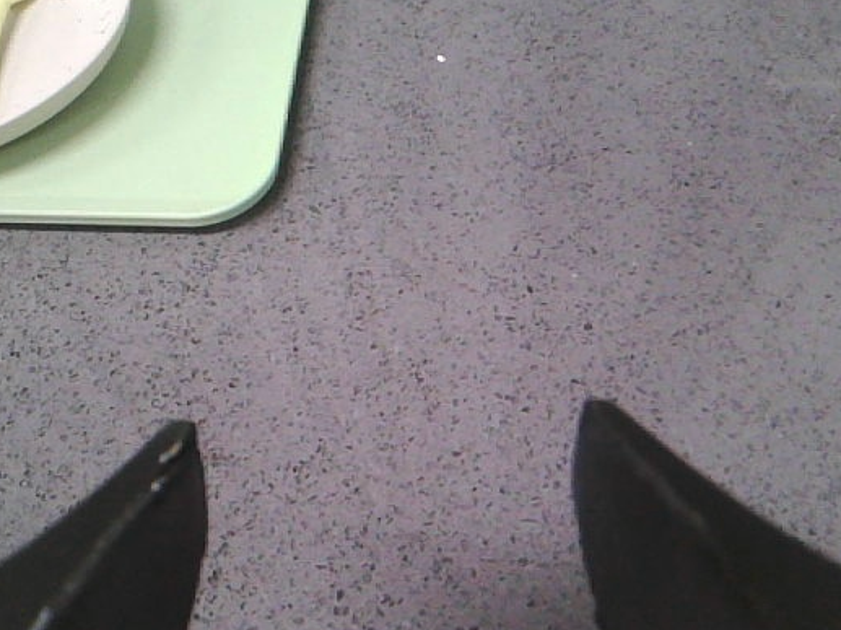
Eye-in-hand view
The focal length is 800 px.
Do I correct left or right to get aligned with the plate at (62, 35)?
left
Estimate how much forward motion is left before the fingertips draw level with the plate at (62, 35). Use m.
0.337 meters
